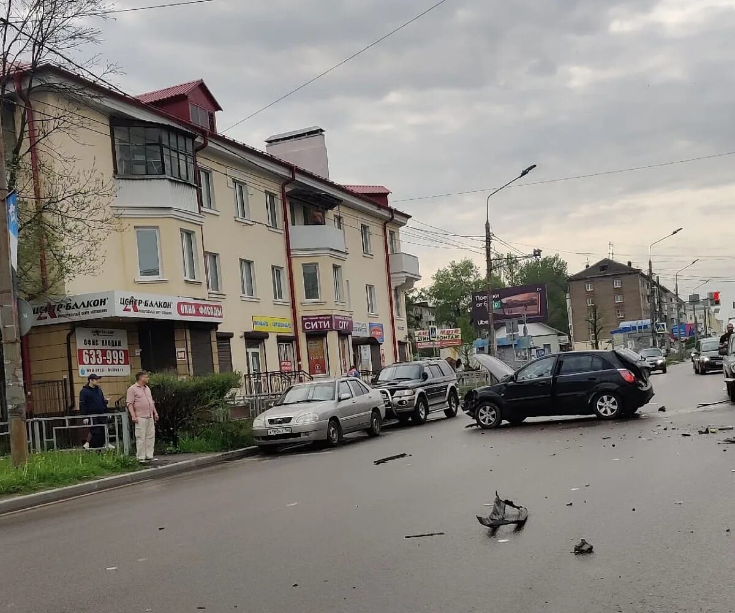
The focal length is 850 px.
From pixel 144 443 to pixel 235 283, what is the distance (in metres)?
15.3

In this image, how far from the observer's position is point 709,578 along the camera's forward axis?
543cm

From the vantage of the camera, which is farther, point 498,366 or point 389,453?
point 498,366

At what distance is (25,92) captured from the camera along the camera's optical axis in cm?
2227

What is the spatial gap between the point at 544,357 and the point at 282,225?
62.2ft

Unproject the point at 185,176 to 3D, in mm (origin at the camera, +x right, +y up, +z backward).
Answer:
(-5896, 4206, -27594)

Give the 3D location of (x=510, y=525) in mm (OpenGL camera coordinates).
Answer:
(1264, -1935, -7512)

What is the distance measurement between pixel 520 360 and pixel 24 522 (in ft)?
126

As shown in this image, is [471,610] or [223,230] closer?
[471,610]

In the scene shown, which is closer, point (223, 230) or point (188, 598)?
point (188, 598)

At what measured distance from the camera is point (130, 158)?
25922 millimetres

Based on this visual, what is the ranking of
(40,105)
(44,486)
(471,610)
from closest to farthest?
(471,610) → (44,486) → (40,105)

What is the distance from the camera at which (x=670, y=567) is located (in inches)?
227

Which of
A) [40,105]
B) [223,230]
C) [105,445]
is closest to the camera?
[105,445]

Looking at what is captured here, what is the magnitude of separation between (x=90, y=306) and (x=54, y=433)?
575cm

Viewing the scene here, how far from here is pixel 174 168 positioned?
88.4 ft

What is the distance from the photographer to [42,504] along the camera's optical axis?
12641mm

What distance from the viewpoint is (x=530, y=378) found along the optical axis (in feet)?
61.0

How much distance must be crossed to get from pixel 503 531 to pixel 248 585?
7.73 ft

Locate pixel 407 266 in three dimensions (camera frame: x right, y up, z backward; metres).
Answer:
(2.18, 2.15, -46.22)

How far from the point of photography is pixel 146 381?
16.9m

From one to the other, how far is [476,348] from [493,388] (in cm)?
5120

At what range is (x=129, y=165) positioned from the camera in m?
26.0
